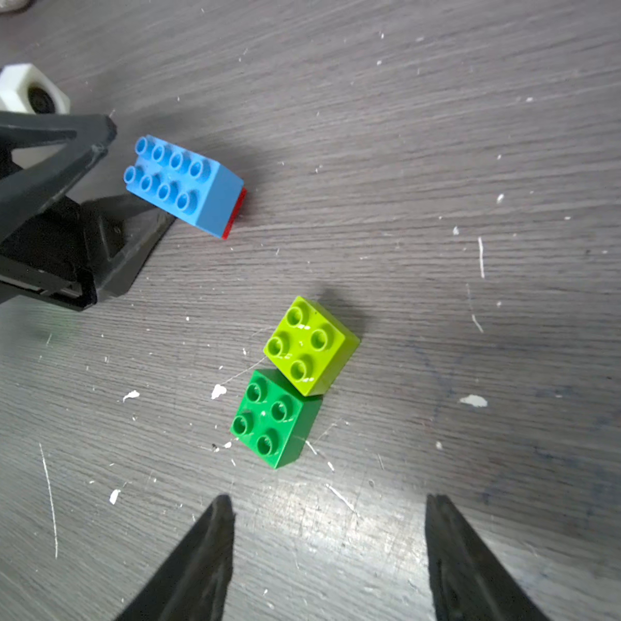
- Which direction, right or left, would the blue brick at pixel [181, 181] need to go to end up on the other side of the lime-green brick at pixel [308, 344] as seen by the camera?
- Right.
- Using pixel coordinates with the origin at the top-left corner, does the green brick at pixel [275, 418] have a smaller x value than the blue brick at pixel [181, 181]?
- No.
- After applying np.flipud to the image, which would appear higher, the blue brick at pixel [181, 181] or the lime-green brick at pixel [308, 344]?
- The lime-green brick.
